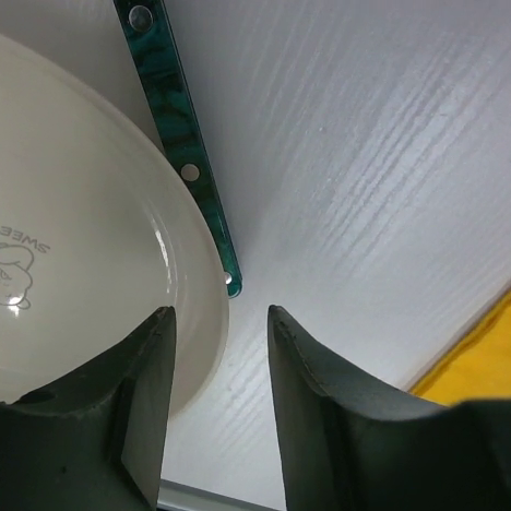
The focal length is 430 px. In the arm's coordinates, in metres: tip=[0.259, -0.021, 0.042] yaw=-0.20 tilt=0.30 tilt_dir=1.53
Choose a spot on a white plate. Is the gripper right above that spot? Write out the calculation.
White plate: pixel (31, 228)
Where the gripper would land: (222, 288)
Offset right in the picture ≈ -0.075 m
Offset up in the picture ≈ 0.019 m
Picture right, in the arm's axes = (cos(yaw), sin(yaw)) = (cos(-0.20), sin(-0.20)) = (0.980, -0.199)
Picture up, in the arm's axes = (-sin(yaw), cos(yaw)) = (0.199, 0.980)
Move = offset right × picture right + offset up × picture up = -0.075 × (0.980, -0.199) + 0.019 × (0.199, 0.980) = (-0.070, 0.034) m
Target = tip + move = (0.259, -0.021) + (-0.070, 0.034) = (0.189, 0.013) m
Length of the move = √((-0.070)² + 0.034²) = 0.078 m
Lined up (within 0.02 m)? 0.078 ≥ 0.02, so no
